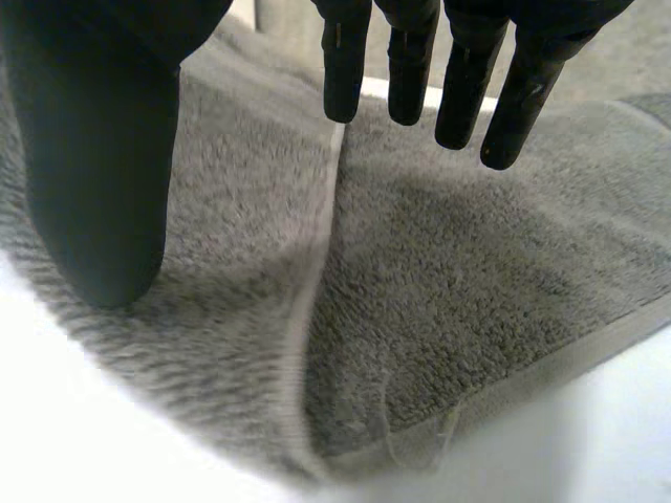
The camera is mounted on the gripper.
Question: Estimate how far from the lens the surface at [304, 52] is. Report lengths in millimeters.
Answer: 794

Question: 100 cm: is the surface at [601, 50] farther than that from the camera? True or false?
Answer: False.

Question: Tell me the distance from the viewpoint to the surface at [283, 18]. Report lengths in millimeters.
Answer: 798

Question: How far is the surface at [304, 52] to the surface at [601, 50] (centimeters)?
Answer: 50.3

